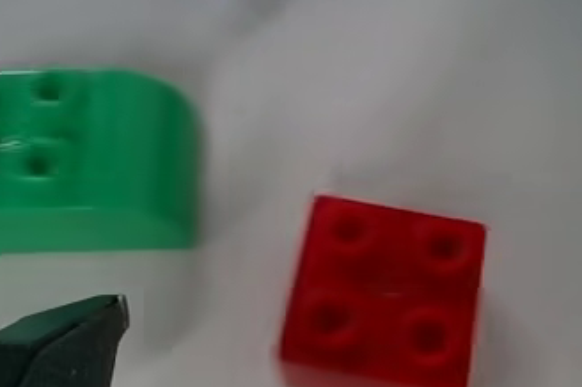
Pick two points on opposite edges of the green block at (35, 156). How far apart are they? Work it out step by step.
Actual size ≈ 3.5 cm
Opposite edges: (33, 72), (39, 251)
Size in the image = √((39 − 33)² + (251 − 72)²) = 179 px
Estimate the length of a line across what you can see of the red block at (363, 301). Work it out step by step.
Actual size ≈ 3.2 cm
Opposite edges: (293, 289), (474, 321)
Size in the image = √((474 − 293)² + (321 − 289)²) = 184 px
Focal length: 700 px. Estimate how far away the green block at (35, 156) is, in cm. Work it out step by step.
Distance from the camera = focal length × actual size / size in the image = 700 × 3.5 / 179 = 13.7 cm
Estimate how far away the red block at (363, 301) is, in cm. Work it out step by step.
Distance from the camera = focal length × actual size / size in the image = 700 × 3.2 / 184 = 12.2 cm
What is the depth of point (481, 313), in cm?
13.7
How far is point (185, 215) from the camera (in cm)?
14.1
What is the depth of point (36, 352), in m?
0.074
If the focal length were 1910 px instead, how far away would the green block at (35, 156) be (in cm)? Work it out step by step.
Distance from the camera = focal length × actual size / size in the image = 1910 × 3.5 / 179 = 37.3 cm
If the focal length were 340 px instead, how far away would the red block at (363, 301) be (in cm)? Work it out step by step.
Distance from the camera = focal length × actual size / size in the image = 340 × 3.2 / 184 = 5.9 cm
